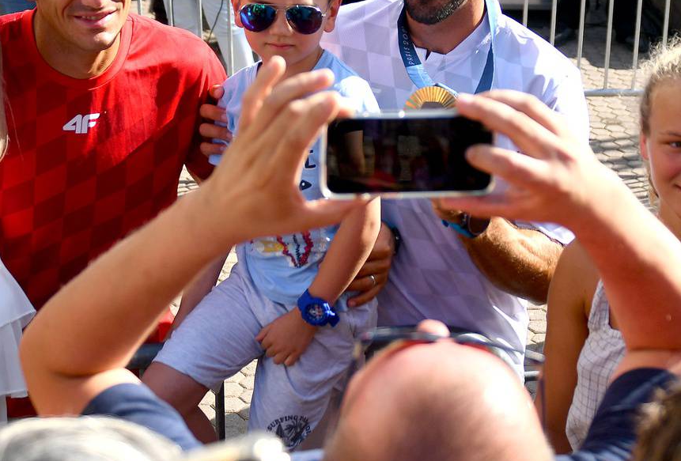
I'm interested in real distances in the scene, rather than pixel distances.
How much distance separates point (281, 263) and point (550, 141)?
174 cm

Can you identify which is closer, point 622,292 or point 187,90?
point 622,292

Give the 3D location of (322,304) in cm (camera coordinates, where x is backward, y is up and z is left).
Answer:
(-323, -18, 5)

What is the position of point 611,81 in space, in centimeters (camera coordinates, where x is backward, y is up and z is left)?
(-894, 103, -186)

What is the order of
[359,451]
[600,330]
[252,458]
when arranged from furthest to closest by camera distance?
[600,330], [359,451], [252,458]

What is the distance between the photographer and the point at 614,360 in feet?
8.97

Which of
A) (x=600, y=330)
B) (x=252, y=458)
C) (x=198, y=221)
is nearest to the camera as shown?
(x=252, y=458)

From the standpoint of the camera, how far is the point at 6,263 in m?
3.37

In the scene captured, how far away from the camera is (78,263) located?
3.45 meters

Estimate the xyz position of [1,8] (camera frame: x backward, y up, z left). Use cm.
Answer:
(-723, 123, 187)

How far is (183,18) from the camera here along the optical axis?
7936 mm

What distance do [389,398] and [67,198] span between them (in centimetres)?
212

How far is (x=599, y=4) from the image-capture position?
10320 millimetres

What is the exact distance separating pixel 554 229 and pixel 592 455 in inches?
67.8

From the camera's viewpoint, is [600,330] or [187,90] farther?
[187,90]

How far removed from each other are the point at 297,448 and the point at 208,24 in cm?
527

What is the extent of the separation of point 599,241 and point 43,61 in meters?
2.09

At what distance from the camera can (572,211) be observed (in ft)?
5.75

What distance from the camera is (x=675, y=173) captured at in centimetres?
300

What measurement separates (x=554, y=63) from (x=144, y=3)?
6373 mm

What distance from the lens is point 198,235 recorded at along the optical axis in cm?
173

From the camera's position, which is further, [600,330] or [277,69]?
[600,330]

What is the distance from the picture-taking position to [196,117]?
3621 mm
